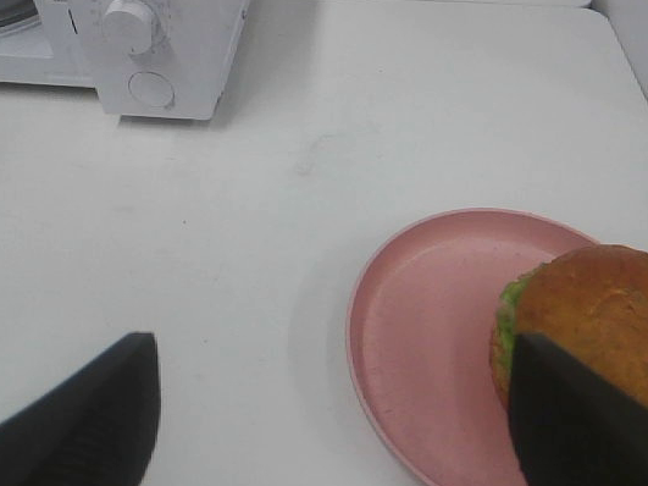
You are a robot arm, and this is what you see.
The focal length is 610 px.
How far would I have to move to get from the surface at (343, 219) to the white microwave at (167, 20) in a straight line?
0.197 metres.
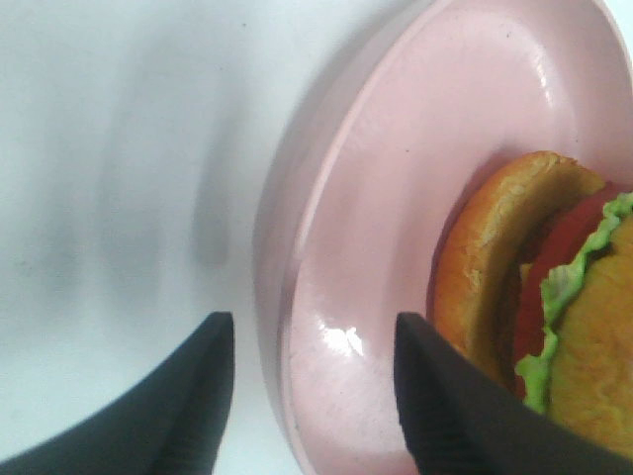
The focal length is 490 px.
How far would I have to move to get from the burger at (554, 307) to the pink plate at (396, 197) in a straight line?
0.063 metres.
